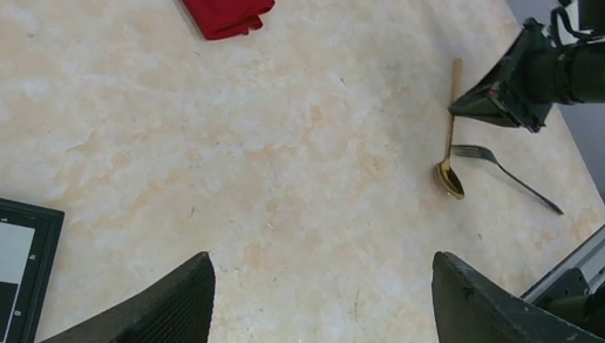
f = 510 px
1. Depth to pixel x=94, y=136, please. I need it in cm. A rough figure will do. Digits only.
39
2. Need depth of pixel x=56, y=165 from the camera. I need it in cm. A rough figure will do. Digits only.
37
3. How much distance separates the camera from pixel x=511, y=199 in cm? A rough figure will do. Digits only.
62
